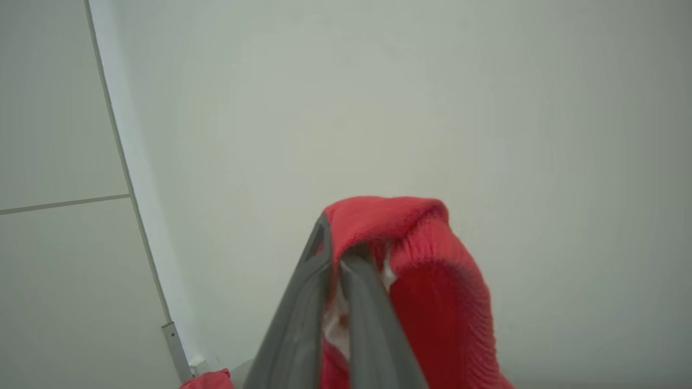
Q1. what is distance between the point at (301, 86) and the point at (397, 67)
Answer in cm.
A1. Just about 17.7 cm.

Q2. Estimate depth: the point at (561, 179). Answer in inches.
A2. I'd say 14.5 in.

